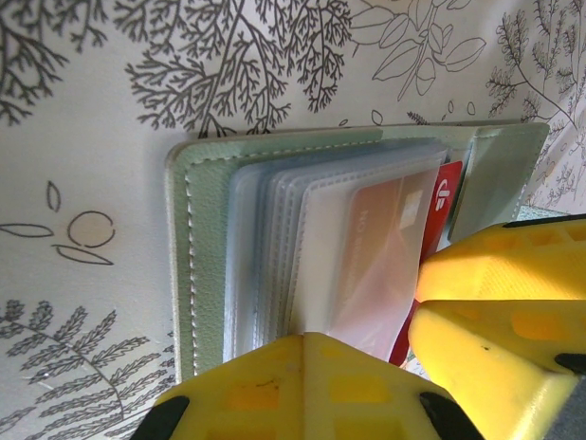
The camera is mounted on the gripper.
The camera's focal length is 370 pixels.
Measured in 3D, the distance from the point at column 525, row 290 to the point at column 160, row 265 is 10.8 centimeters.
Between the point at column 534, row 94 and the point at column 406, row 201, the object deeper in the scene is the point at column 534, row 94.
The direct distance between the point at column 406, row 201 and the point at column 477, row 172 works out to 5.2 centimeters.
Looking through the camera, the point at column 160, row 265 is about 7.6 centimeters away.
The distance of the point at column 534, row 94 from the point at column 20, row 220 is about 17.6 centimeters.
